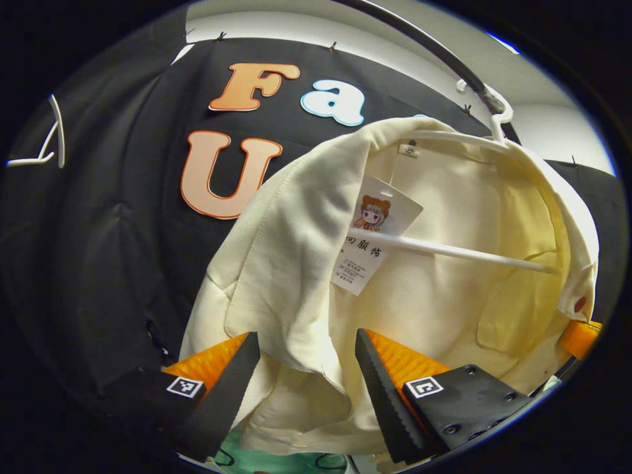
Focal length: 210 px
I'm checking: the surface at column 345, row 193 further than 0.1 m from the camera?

Yes.

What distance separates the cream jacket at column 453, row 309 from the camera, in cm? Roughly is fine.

Roughly 15 cm.

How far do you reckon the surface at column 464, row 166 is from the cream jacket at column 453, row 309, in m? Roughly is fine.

Roughly 0.14 m.

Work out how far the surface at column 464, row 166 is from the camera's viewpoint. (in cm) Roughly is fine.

Roughly 14 cm.

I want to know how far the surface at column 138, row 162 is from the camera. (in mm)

Roughly 527 mm.

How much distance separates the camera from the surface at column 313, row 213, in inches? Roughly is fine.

Roughly 5 in.

